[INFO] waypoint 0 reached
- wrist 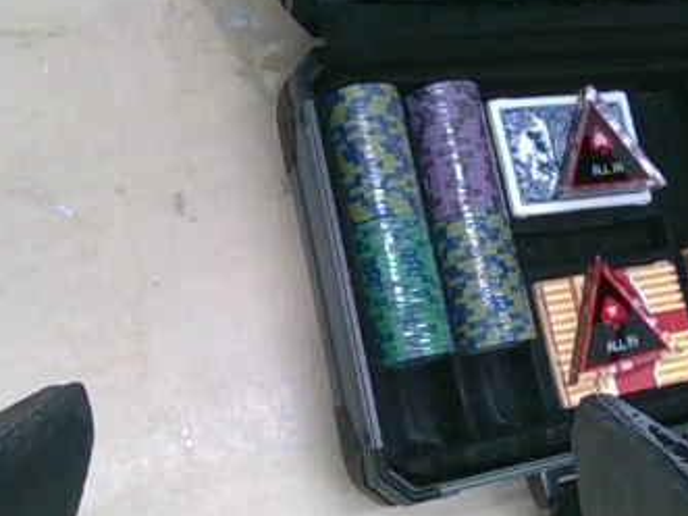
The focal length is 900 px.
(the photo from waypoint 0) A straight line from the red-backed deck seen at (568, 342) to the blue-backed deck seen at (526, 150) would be 10.5 cm long.
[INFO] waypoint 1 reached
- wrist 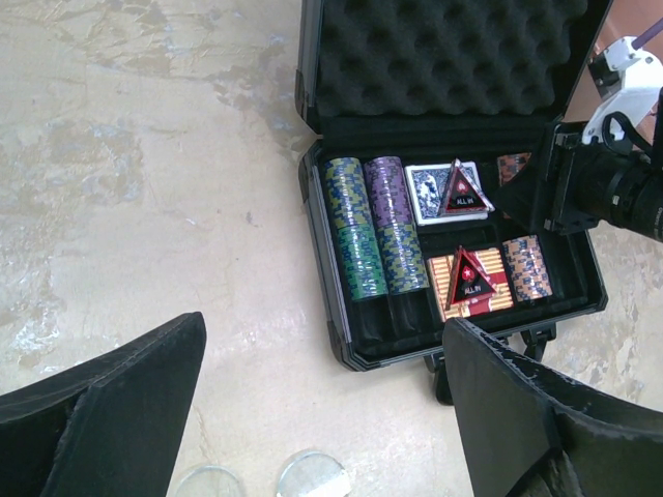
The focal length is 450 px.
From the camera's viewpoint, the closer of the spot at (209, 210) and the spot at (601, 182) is the spot at (601, 182).
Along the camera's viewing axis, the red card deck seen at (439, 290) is 44.9 cm out.
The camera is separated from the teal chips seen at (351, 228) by 41.7 cm.
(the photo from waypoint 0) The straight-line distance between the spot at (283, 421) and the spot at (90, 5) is 22.7 cm.
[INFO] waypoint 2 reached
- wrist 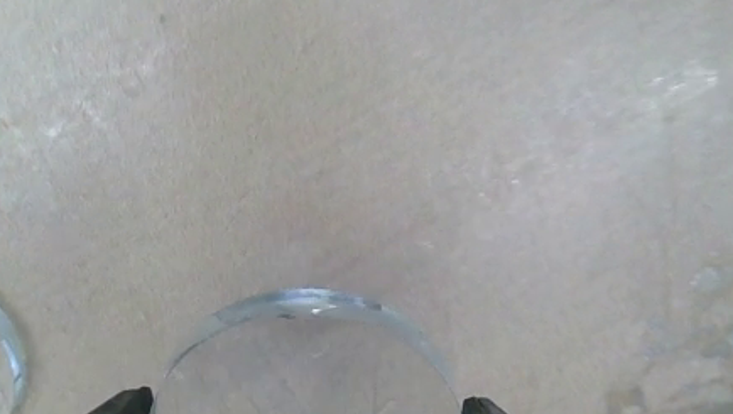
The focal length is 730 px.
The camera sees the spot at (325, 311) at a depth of 20.4 cm.
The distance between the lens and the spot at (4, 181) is 18.6 cm.
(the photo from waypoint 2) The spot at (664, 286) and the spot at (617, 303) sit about 1.4 cm from each other.
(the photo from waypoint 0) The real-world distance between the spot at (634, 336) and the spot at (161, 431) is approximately 24.4 cm.
